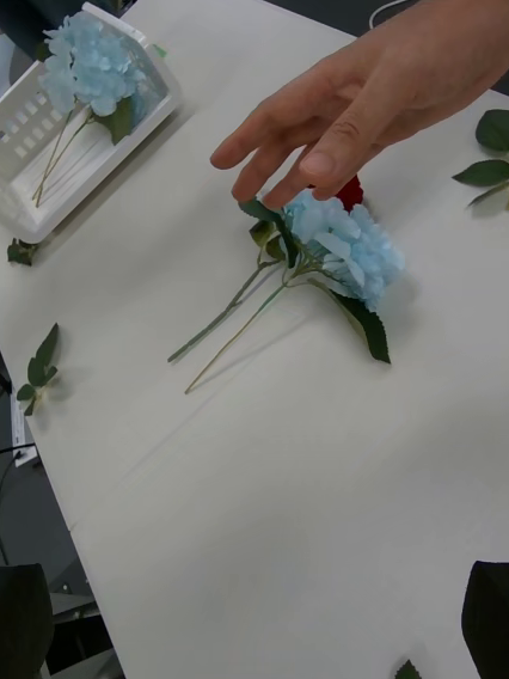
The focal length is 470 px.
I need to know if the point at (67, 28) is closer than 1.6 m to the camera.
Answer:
Yes
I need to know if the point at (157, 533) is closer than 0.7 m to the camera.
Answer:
Yes
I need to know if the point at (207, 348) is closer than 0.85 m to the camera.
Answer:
Yes
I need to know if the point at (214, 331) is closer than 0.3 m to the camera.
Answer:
No
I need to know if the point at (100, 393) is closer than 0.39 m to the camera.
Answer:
No
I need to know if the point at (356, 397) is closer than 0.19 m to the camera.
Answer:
No
